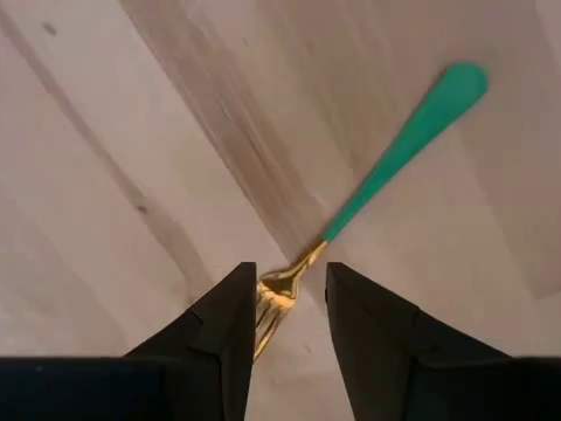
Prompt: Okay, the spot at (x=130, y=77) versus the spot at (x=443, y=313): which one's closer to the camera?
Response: Pretty sure it's the spot at (x=130, y=77).

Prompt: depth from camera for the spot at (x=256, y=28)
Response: It's roughly 155 mm from the lens.

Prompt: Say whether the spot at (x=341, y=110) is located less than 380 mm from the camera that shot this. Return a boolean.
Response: true

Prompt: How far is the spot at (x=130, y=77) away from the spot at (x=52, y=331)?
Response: I get 140 mm.

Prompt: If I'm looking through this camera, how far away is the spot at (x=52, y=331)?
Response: Around 195 mm.

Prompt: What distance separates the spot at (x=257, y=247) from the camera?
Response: Approximately 184 mm.

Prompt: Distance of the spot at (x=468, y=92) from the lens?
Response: Somewhere near 165 mm.

